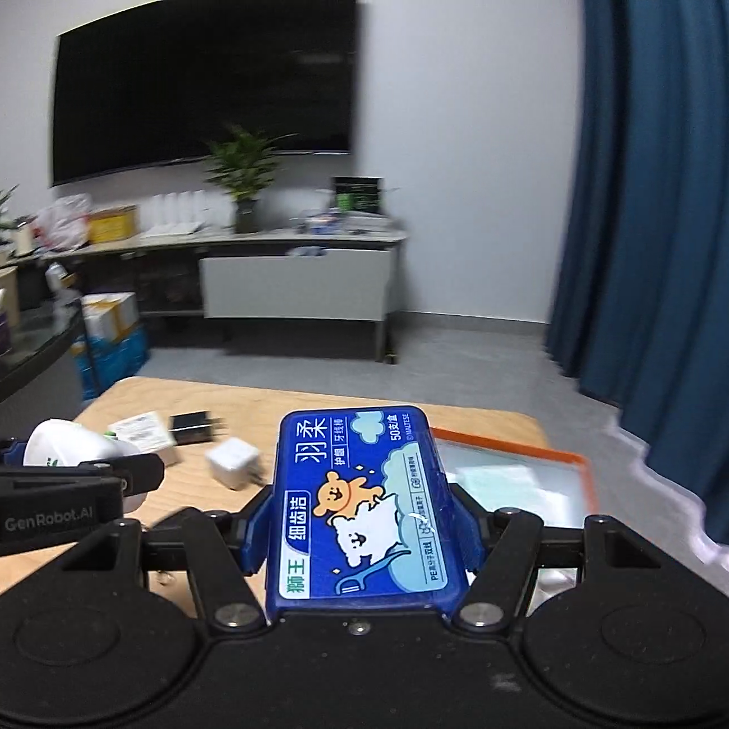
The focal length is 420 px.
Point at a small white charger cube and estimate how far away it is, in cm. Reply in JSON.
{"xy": [234, 466], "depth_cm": 35.9}
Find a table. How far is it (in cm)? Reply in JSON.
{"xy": [222, 401], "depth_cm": 50.2}
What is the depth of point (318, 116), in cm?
129.6
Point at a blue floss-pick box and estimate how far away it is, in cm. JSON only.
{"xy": [363, 505], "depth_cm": 11.6}
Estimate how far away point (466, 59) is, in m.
1.182
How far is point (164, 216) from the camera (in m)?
1.481
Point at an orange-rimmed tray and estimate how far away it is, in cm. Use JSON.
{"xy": [553, 455], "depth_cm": 35.9}
